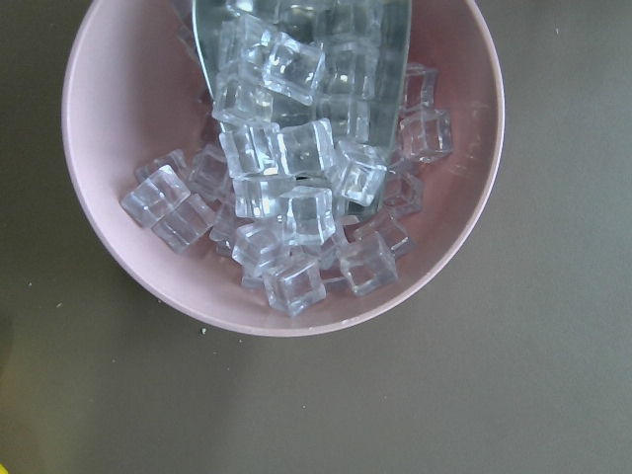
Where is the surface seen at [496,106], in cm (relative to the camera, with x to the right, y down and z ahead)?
(8.1, -5.8, 20.6)

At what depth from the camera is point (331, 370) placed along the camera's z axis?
0.305m

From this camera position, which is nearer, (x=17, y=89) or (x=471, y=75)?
(x=471, y=75)

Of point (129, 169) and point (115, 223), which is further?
point (129, 169)

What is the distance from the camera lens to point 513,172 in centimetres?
30.0

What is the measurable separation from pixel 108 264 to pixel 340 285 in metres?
0.168

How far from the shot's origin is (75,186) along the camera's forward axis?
20.6 cm

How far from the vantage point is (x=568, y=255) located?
11.84 inches

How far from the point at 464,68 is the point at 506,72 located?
0.095 m

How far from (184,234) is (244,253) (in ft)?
0.128

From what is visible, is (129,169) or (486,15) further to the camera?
(486,15)

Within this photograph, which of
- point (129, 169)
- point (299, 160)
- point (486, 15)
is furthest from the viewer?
point (486, 15)

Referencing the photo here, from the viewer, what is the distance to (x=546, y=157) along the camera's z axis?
300 millimetres

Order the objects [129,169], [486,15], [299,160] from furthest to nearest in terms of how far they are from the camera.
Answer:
[486,15] → [129,169] → [299,160]

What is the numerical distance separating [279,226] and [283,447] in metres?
0.170

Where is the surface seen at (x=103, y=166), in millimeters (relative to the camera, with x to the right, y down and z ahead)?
(-106, -34, 226)

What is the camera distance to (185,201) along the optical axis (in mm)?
242

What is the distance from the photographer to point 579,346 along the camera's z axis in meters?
0.302

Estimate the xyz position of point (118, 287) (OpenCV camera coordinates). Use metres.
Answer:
(-0.133, 0.035, 0.306)

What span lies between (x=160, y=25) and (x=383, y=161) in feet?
0.457

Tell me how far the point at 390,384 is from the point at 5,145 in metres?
0.304

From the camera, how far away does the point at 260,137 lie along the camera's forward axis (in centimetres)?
21.4

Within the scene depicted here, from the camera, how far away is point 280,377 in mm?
305
